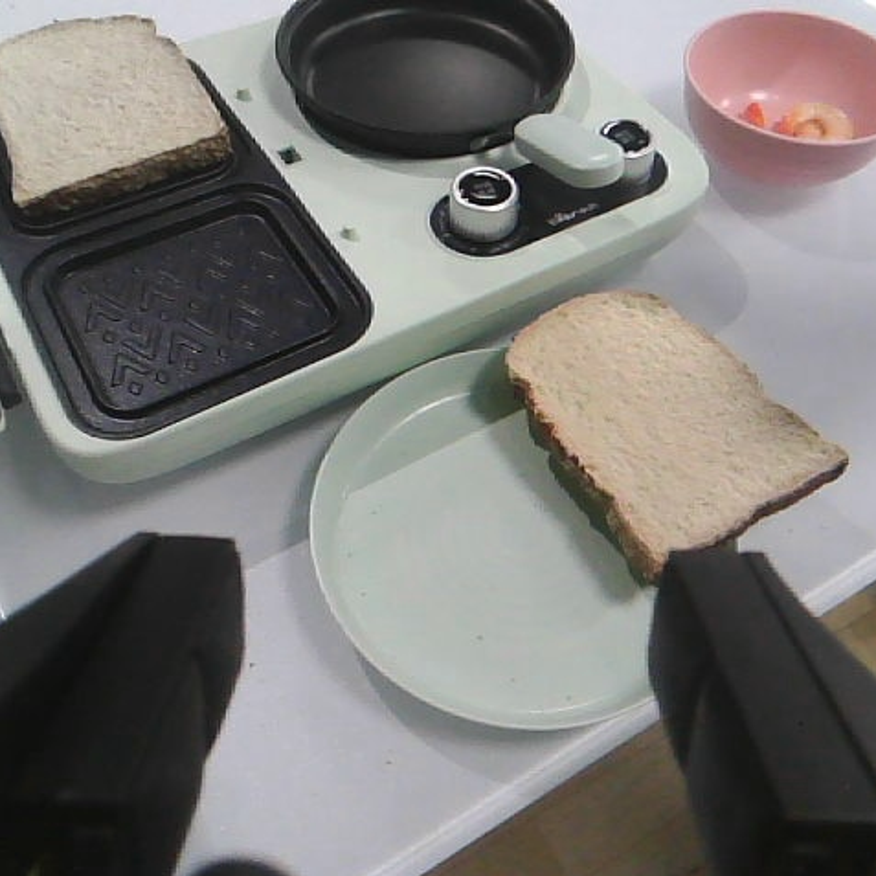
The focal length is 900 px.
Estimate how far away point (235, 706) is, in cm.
35.7
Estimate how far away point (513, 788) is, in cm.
34.1
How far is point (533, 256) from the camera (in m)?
0.432
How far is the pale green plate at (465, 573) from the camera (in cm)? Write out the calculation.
True size ≈ 16.8 cm
Opposite edges: (367, 401), (570, 727)
Size in pixels = √((570 - 367)² + (727 - 401)²) = 384 px
Distance = focal length × true size / size in pixels = 900 × 16.8 / 384 = 39.4 cm
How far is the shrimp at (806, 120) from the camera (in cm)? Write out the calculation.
True size ≈ 4.4 cm
Opposite edges: (779, 120), (851, 120)
Size in pixels = 851 - 779 = 72 px
Distance = focal length × true size / size in pixels = 900 × 4.4 / 72 = 55.0 cm
